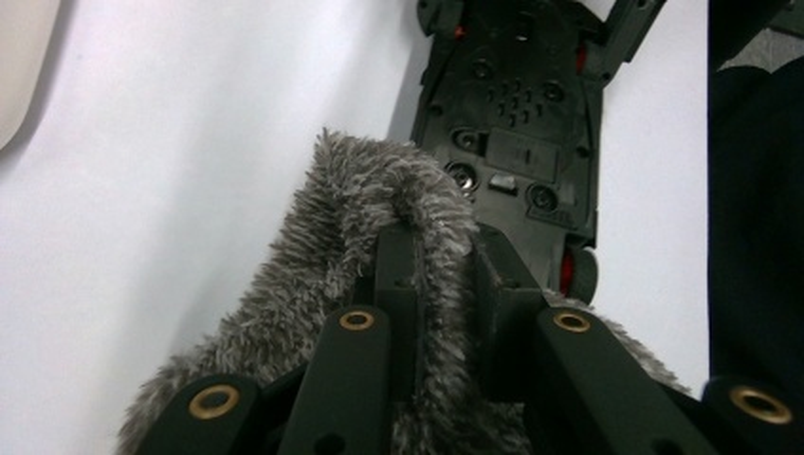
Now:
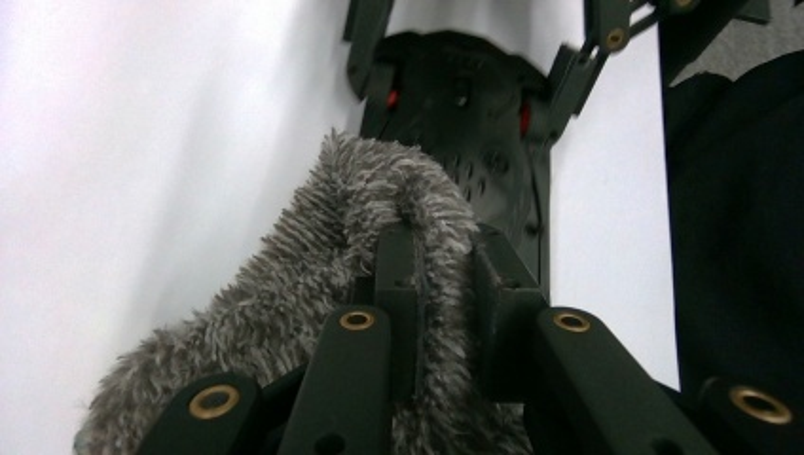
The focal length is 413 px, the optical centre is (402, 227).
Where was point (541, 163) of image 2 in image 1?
[595, 97]
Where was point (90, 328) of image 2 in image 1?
[167, 225]
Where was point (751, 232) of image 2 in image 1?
[786, 207]
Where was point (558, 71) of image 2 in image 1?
[615, 14]
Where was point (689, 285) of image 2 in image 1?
[719, 256]
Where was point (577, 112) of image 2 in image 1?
[628, 60]
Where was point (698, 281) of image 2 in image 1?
[728, 253]
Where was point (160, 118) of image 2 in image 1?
[237, 44]
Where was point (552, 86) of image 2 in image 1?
[609, 30]
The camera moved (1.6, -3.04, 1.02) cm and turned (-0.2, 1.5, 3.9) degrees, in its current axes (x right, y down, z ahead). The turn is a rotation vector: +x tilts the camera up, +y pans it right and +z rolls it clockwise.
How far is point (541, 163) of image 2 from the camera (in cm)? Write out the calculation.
Match in image 1: (595, 97)
Lens distortion: small
Corrected for the turn = (595, 97) rotated by (0.2, -1.5, -3.9) degrees = (573, 85)
Disparity in y = 85 - 163 = -78 px
Pixels from centre = 85 - 227 = -142 px
Depth = (focal length * move down - pixels from centre * move ahead) / disparity = (413 * (-3.04) - (-142) * 1.02) / (-78) = (-1255.52 - (-144.84)) / (-78) = -1110.68 / (-78) = 14.2 cm
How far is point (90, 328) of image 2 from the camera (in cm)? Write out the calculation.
Match in image 1: (167, 225)
Lens distortion: small
Corrected for the turn = (167, 225) rotated by (0.2, -1.5, -3.9) degrees = (153, 240)
Disparity in y = 240 - 328 = -88 px
Pixels from centre = 240 - 227 = 13 px
Depth = (focal length * move down - pixels from centre * move ahead) / disparity = (413 * (-3.04) - 13 * 1.02) / (-88) = (-1255.52 - 13.26) / (-88) = -1268.78 / (-88) = 14.4 cm
